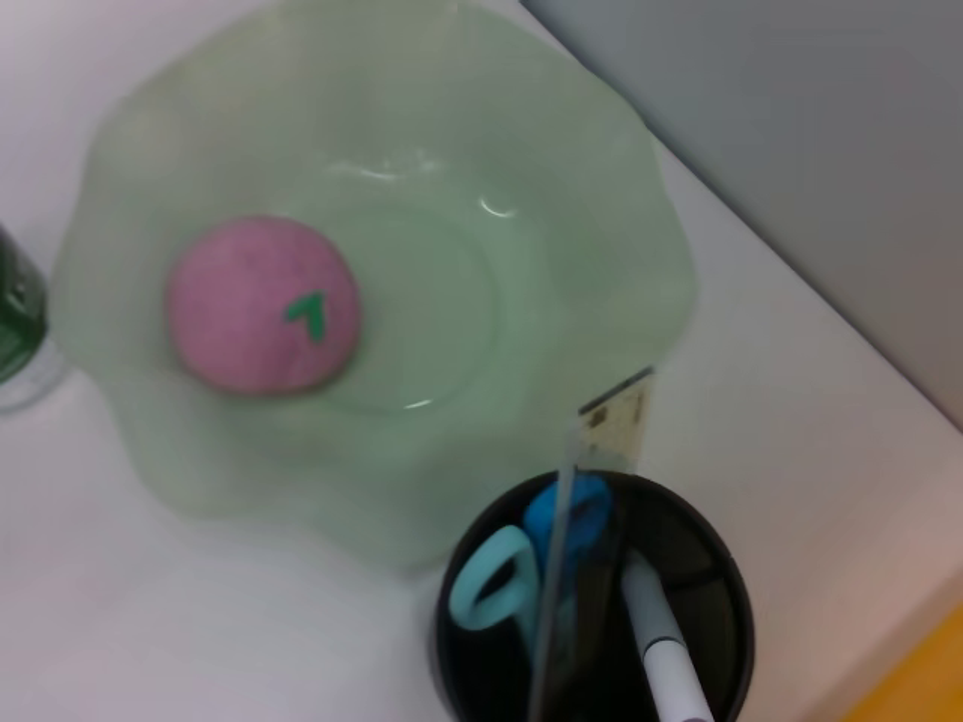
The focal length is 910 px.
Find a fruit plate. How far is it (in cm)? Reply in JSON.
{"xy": [497, 136], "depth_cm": 36.9}
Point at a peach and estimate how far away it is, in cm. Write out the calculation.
Position in the image: (264, 304)
Opposite edges: (166, 306), (360, 306)
Size in the image = 360 - 166 = 194 px
Real size: about 6.6 cm
Distance from the camera = focal length * real size / size in the image = 910 * 6.6 / 194 = 31.0 cm
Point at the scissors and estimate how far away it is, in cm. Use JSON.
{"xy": [527, 549], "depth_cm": 23.5}
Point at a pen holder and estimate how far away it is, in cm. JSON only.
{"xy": [707, 572], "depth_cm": 24.6}
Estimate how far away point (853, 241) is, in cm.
35.6
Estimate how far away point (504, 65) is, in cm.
35.4
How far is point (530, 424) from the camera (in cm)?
35.2
